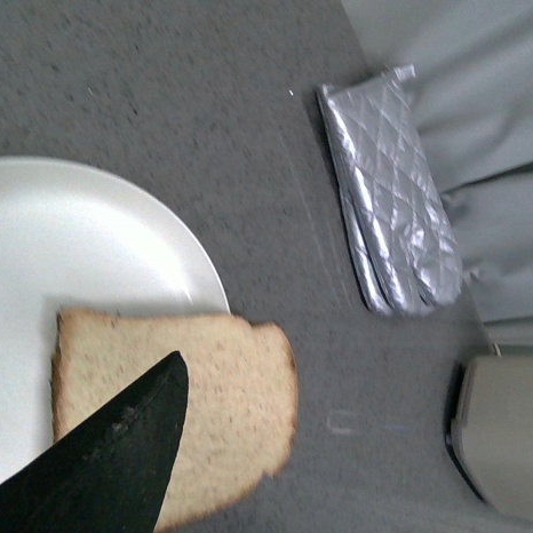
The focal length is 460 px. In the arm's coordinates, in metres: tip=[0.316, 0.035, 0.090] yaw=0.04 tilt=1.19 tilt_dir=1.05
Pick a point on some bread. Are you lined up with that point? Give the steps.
Bread: at (243, 378)
Where the gripper would land if lowered straight down: (27, 404)
Gap right in the picture ~ 0.100 m
Gap up in the picture ~ 0.024 m
Picture right, in the arm's axes = (cos(yaw), sin(yaw)) = (cos(0.04), sin(0.04)) = (0.999, 0.040)
Picture up, in the arm's axes = (-sin(yaw), cos(yaw)) = (-0.040, 0.999)
Move = gap right * picture right + gap up * picture up = 0.100 * (0.999, 0.040) + 0.024 * (-0.040, 0.999) = (0.099, 0.028) m
New position = tip + move = (0.316, 0.035) + (0.099, 0.028) = (0.415, 0.063) m
Distance to move = sqrt(0.099**2 + 0.028**2) = 0.103 m
Lined up (within 0.02 m)? 0.103 >= 0.02, so no
